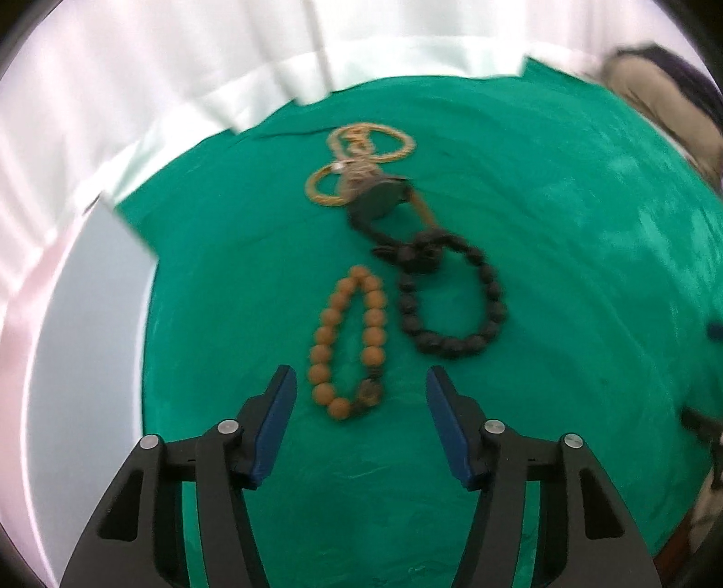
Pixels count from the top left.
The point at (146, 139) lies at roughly 13.0 inches from the camera.
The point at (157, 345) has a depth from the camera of 7.5 inches.
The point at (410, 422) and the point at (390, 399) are 0.7 inches apart.
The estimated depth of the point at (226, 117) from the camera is 13.9 inches.
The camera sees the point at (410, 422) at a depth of 5.6 inches.
